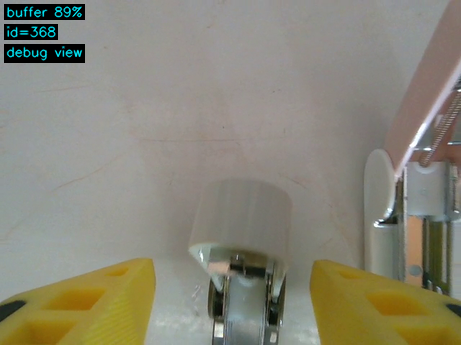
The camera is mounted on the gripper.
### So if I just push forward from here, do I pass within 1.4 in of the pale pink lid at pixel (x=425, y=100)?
no

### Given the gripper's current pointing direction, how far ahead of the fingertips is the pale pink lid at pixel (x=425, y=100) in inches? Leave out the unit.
0.2

